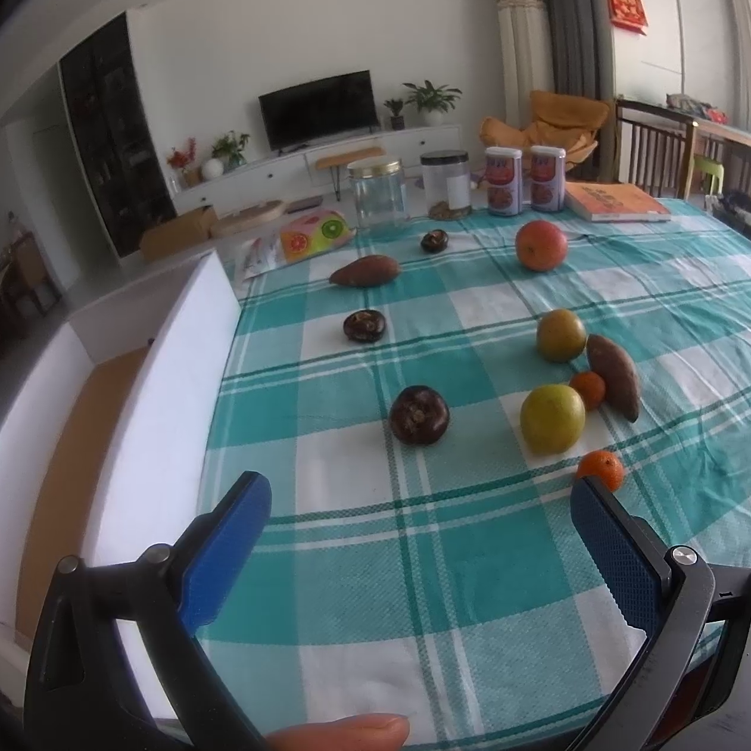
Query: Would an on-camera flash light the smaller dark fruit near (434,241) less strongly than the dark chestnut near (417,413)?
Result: Yes
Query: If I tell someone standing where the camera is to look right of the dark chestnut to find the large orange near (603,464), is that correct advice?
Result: Yes
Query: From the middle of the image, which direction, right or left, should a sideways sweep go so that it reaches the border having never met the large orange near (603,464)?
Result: Left
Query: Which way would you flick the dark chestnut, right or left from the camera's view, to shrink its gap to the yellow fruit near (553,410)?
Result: Right
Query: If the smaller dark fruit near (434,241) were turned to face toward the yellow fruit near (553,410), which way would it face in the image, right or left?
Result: Right
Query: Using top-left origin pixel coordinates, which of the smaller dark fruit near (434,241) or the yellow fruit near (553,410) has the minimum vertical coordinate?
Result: The smaller dark fruit
